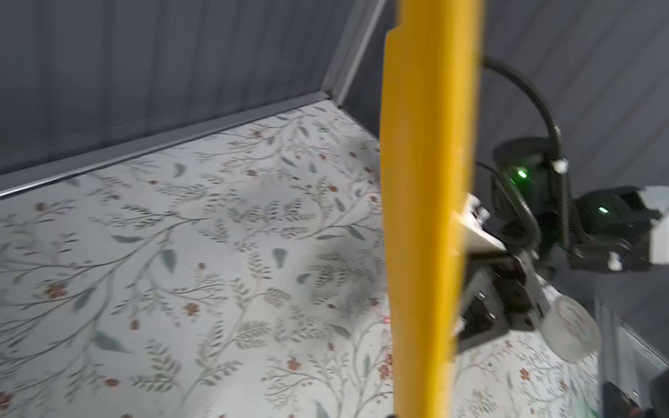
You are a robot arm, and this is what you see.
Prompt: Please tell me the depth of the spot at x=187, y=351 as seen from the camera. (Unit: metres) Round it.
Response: Around 0.38 m.

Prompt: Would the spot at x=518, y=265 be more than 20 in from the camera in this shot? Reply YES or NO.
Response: NO

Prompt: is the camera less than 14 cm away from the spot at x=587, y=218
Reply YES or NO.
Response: NO

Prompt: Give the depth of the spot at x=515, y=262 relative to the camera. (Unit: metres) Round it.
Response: The camera is 0.32 m from the spot at x=515, y=262.

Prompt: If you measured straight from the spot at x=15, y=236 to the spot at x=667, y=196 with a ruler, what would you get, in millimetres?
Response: That's roughly 624 mm.

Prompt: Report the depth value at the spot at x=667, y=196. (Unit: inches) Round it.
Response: 13 in or so.

